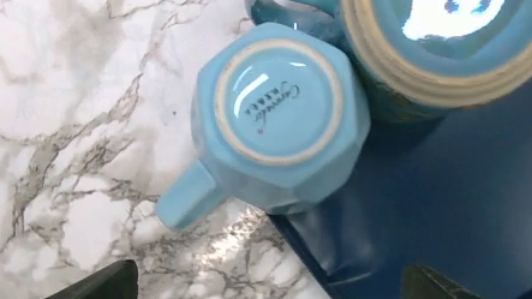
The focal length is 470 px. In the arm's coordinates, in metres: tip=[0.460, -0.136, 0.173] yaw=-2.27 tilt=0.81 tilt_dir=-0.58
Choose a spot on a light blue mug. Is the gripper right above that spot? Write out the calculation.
Light blue mug: pixel (280, 117)
Where the gripper would land: (307, 224)
Error right in the image ≈ 0.001 m
Error up in the image ≈ 0.052 m
Image right, in the arm's axes = (cos(yaw), sin(yaw)) = (cos(-2.27), sin(-2.27)) = (-0.644, -0.765)
Image up, in the arm's axes = (-sin(yaw), cos(yaw)) = (0.765, -0.644)
Move = error right · image right + error up · image up = 0.001 · (-0.644, -0.765) + 0.052 · (0.765, -0.644) = (0.039, -0.034) m
Target = tip + move = (0.460, -0.136) + (0.039, -0.034) = (0.499, -0.170) m
Length of the move = √(0.039² + (-0.034)²) = 0.052 m
Lined up (within 0.02 m)? 0.052 ≥ 0.02, so no
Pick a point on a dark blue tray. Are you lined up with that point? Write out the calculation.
Dark blue tray: pixel (515, 195)
Where the gripper would land: (307, 224)
Error right in the image ≈ 0.126 m
Error up in the image ≈ 0.018 m
Image right, in the arm's axes = (cos(yaw), sin(yaw)) = (cos(-2.27), sin(-2.27)) = (-0.644, -0.765)
Image up, in the arm's axes = (-sin(yaw), cos(yaw)) = (0.765, -0.644)
Move = error right · image right + error up · image up = 0.126 · (-0.644, -0.765) + 0.018 · (0.765, -0.644) = (-0.067, -0.108) m
Target = tip + move = (0.460, -0.136) + (-0.067, -0.108) = (0.393, -0.244) m
Length of the move = √((-0.067)² + (-0.108)²) = 0.127 m
Lined up (within 0.02 m)? 0.127 ≥ 0.02, so no
